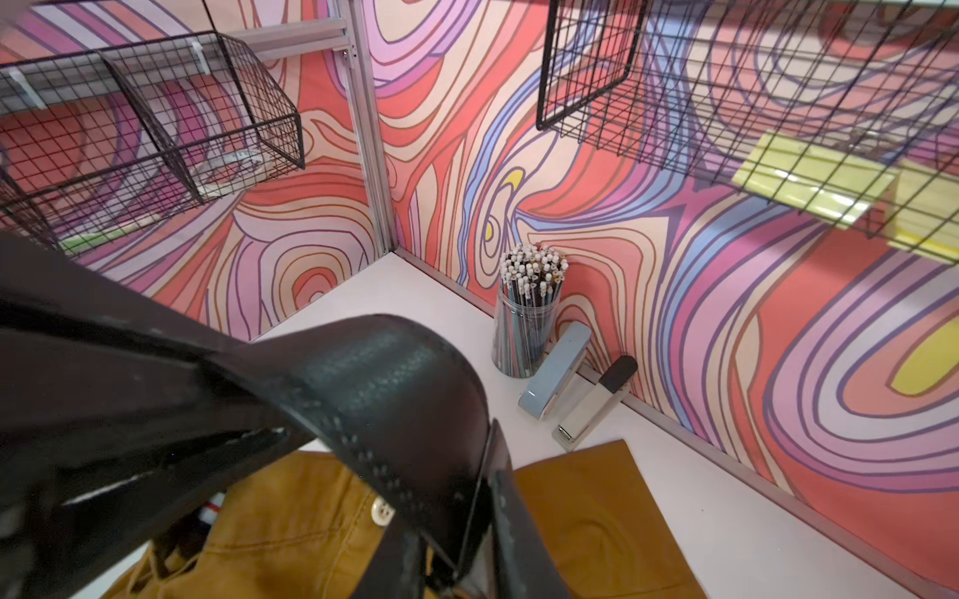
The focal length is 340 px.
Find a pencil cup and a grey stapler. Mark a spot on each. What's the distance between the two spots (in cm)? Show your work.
Pencil cup: pixel (524, 323), depth ≈ 45.2 cm
Grey stapler: pixel (557, 369), depth ≈ 47.9 cm
Offset in the image plane ≈ 8.2 cm
Depth offset = 47.9 − 45.2 = 2.7 cm
Straight-line distance = √(offset in the image plane² + depth offset²) = √(8.2² + 2.7²) = 8.6 cm
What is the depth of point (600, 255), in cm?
45.9
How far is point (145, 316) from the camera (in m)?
0.076
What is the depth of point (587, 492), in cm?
42.1
